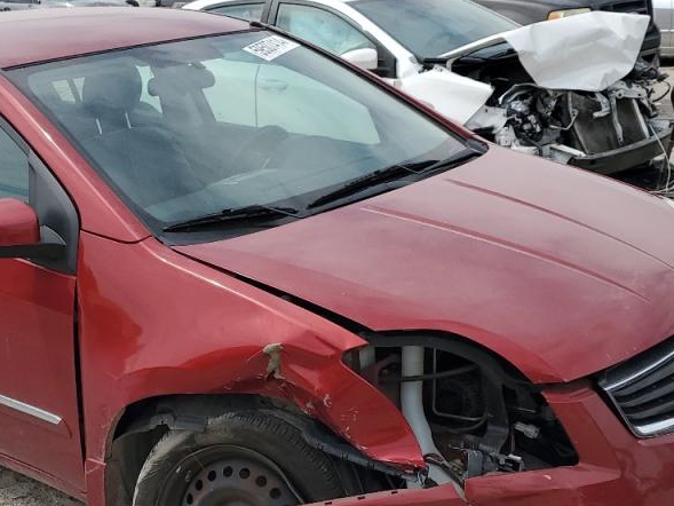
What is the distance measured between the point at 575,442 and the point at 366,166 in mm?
1412

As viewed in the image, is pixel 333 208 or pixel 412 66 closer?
pixel 333 208

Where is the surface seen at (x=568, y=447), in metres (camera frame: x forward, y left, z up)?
(3.00, -0.57, -0.48)

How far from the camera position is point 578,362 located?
292 centimetres

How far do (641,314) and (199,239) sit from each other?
119 centimetres

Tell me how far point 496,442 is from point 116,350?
1077 mm

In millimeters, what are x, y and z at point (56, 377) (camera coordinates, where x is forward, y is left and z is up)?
(3543, 835, -369)

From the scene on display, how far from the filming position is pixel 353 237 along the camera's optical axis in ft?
11.0

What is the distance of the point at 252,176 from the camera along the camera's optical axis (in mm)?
3755

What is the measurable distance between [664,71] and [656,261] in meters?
13.8

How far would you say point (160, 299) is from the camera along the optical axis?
325 centimetres

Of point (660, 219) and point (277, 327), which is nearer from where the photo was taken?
point (277, 327)

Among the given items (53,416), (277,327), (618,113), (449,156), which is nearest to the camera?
(277,327)

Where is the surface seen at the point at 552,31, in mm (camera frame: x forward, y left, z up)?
(7702, -1324, 1365)

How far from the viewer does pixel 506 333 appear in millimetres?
2957

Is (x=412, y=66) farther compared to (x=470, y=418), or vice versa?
(x=412, y=66)

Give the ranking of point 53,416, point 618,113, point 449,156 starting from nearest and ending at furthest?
point 53,416 → point 449,156 → point 618,113

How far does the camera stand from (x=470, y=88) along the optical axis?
25.3ft

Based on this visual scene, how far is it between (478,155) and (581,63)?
12.0ft

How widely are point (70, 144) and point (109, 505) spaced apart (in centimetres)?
108

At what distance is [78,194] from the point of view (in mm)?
3484

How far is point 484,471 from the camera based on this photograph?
117 inches

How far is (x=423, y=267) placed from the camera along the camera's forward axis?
3192 mm
